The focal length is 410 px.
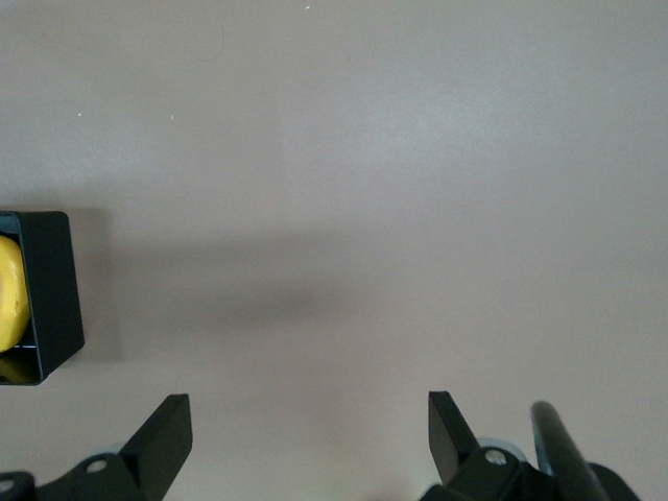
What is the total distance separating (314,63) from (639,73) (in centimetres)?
42.8

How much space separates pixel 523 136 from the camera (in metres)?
0.549

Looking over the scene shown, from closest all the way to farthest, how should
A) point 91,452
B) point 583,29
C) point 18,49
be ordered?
point 583,29 → point 18,49 → point 91,452

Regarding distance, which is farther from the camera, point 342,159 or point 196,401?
point 196,401

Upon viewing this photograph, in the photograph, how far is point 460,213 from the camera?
22.61 inches

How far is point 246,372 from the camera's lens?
25.29 inches

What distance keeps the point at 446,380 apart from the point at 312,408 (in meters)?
0.216

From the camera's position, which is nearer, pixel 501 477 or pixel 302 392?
pixel 501 477

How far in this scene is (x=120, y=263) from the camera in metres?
0.621

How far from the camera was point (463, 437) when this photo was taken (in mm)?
115

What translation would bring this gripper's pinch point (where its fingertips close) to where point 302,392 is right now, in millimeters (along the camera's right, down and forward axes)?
(-44, 165, 479)

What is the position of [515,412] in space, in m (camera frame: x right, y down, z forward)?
(0.278, 0.251, 0.626)

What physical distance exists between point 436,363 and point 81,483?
1.892 feet

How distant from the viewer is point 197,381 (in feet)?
2.137

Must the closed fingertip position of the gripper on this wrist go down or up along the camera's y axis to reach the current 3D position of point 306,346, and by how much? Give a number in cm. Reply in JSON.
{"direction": "down", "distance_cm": 8.6}

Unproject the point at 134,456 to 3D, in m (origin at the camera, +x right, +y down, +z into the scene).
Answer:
(-0.057, 0.058, 0.113)

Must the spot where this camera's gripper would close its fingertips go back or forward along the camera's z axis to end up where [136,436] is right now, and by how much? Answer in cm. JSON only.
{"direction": "back", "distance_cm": 4.5}

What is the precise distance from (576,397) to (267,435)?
0.491 metres

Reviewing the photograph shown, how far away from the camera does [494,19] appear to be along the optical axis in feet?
1.719

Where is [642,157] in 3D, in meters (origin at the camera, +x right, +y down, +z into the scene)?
(0.416, -0.129, 0.544)

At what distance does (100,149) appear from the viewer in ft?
1.933

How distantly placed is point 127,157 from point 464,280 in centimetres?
52.7

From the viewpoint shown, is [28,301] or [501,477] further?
[28,301]

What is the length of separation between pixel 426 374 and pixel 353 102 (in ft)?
1.367

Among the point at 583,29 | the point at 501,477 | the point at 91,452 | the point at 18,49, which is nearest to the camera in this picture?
the point at 501,477

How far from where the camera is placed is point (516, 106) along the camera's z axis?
0.543 metres

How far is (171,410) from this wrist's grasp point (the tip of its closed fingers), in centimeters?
5.4
